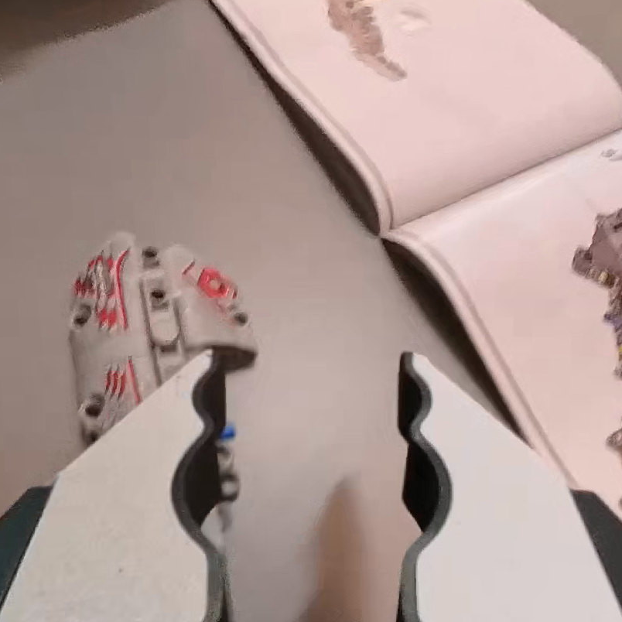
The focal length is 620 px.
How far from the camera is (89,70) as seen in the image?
25.5cm

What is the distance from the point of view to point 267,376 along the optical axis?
0.20m

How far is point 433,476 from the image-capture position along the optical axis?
9.5 centimetres

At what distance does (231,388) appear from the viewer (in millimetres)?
199

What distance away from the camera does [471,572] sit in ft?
0.24

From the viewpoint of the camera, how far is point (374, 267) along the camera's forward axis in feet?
0.75

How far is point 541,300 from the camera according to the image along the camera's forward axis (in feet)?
0.72
